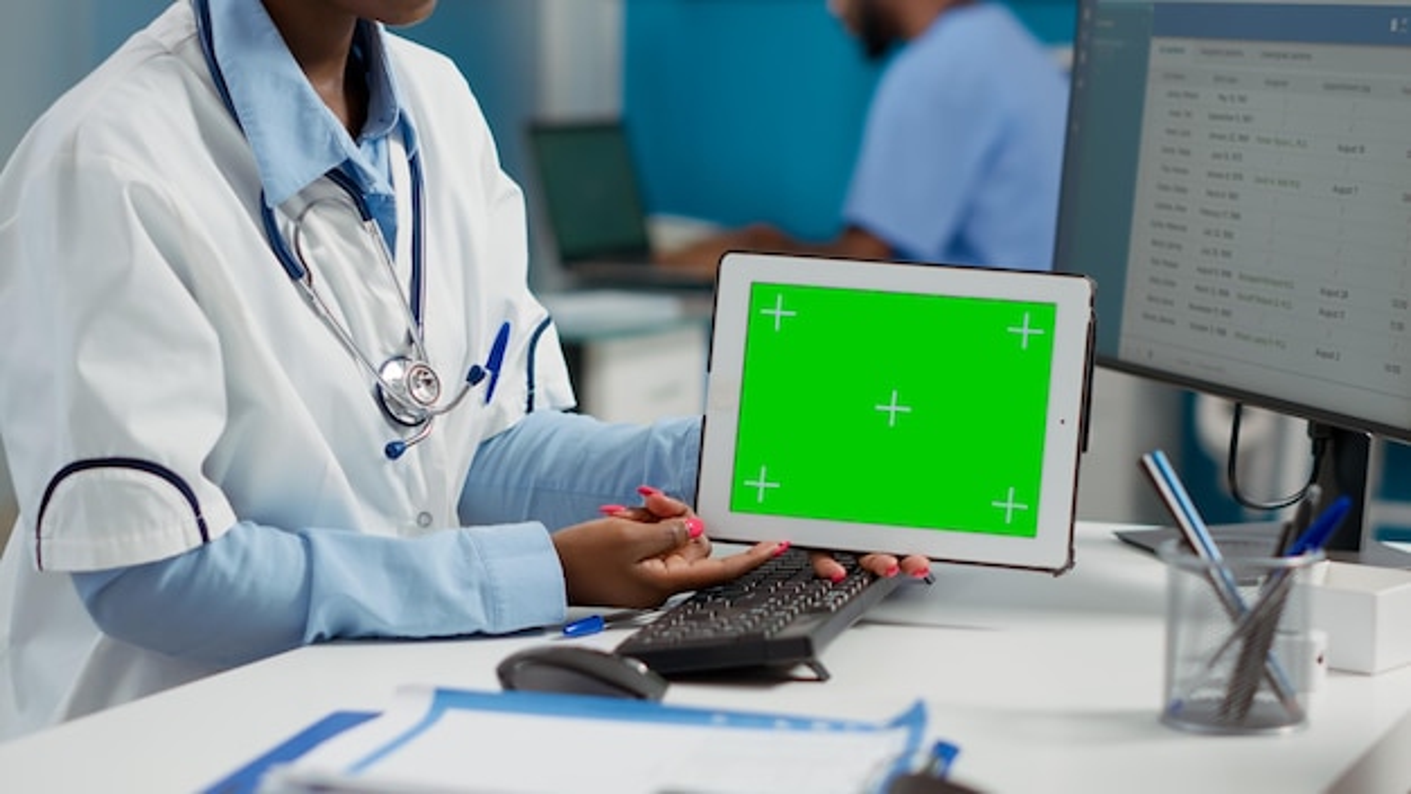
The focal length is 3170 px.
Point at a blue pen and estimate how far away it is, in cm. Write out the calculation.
Location: (602, 621)
Endpoints: (564, 630), (657, 610)
Size in pixels = √((657 − 564)² + (630 − 610)²) = 95 px
Physical size ≈ 5.9 cm
Distance from the camera = focal length × physical size / size in pixels = 3170 × 5.9 / 95 = 196.9 cm
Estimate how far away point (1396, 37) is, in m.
2.069
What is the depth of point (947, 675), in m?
1.905
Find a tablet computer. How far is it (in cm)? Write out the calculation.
Location: (895, 407)
Endpoints: (711, 393), (1085, 425)
Size in pixels = √((1085 − 711)² + (425 − 393)²) = 375 px
Physical size ≈ 24.3 cm
Distance from the camera = focal length × physical size / size in pixels = 3170 × 24.3 / 375 = 205.4 cm
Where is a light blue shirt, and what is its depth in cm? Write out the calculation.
Location: (397, 574)
Endpoints: (109, 632), (695, 461)
Size in pixels = √((695 − 109)² + (632 − 461)²) = 610 px
Physical size ≈ 38.0 cm
Distance from the camera = focal length × physical size / size in pixels = 3170 × 38.0 / 610 = 197.5 cm
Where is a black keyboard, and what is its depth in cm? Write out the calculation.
Location: (758, 619)
Endpoints: (618, 653), (900, 580)
Size in pixels = √((900 − 618)² + (653 − 580)²) = 291 px
Physical size ≈ 17.5 cm
Distance from the camera = focal length × physical size / size in pixels = 3170 × 17.5 / 291 = 190.6 cm
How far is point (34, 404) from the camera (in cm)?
194.3
